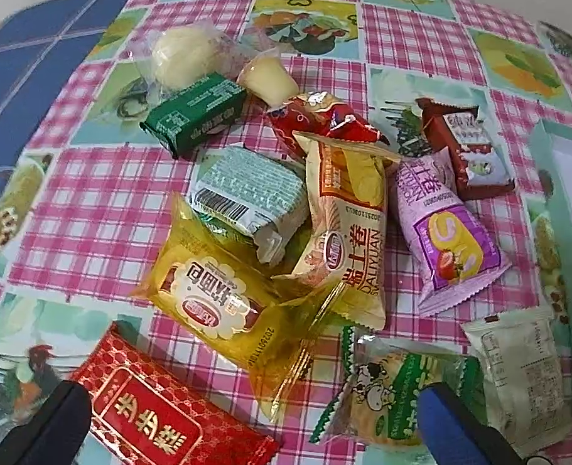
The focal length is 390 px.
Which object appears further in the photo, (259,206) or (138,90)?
(138,90)

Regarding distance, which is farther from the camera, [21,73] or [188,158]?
[21,73]

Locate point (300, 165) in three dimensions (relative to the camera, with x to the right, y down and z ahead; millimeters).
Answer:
(10, -47, 269)

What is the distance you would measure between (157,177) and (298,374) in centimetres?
17.0

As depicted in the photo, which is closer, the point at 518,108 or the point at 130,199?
the point at 130,199

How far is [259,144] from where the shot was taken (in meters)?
0.281

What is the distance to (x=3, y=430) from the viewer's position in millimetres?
169

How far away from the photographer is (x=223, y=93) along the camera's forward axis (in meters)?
0.272

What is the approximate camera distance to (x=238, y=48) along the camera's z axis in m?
0.300

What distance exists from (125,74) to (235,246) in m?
0.243

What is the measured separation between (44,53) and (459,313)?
1.693ft

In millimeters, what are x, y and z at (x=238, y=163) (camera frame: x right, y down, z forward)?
(-29, -43, 237)

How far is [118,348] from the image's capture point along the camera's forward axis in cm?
19.2

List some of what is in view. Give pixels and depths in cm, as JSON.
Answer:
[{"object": "purple packet", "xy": [442, 233], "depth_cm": 20.1}, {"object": "yellow packet", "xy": [223, 302], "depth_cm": 16.7}, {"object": "green packet", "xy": [194, 113], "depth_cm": 26.1}, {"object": "orange roll packet", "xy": [348, 233], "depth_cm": 19.3}]

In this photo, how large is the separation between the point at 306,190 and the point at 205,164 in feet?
0.279

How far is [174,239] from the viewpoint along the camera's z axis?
18.6 cm

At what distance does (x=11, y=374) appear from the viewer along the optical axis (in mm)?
189

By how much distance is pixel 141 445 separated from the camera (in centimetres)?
16.5
